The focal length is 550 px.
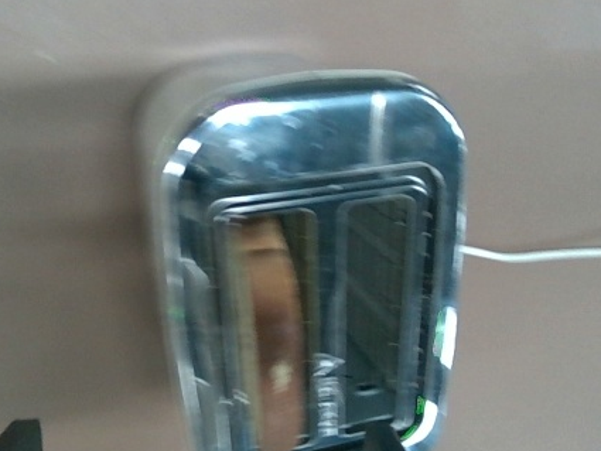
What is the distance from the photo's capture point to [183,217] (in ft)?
0.797

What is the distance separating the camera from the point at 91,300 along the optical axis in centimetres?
42.2

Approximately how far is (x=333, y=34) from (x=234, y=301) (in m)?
0.253

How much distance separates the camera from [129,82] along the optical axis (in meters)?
0.382

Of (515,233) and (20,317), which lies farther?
(515,233)

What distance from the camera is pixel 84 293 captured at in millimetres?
418

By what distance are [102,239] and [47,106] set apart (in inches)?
4.18

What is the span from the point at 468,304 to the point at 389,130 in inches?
13.55

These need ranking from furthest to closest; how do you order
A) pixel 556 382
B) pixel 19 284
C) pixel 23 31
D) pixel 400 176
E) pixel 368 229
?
pixel 556 382 > pixel 19 284 > pixel 23 31 > pixel 368 229 > pixel 400 176

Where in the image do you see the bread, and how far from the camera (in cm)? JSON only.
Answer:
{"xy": [276, 320], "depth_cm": 25.8}

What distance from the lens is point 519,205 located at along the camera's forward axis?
537 mm

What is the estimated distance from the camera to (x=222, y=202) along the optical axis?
24.4cm

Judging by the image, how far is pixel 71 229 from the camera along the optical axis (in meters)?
0.399

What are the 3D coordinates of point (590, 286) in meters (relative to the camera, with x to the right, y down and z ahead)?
(0.303, 0.064, 0.603)

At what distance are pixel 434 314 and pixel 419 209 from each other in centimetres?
6.4

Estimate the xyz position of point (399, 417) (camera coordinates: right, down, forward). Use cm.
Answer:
(5.8, 11.5, 33.1)

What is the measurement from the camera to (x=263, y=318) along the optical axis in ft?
0.842

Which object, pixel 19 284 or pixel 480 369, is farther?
pixel 480 369
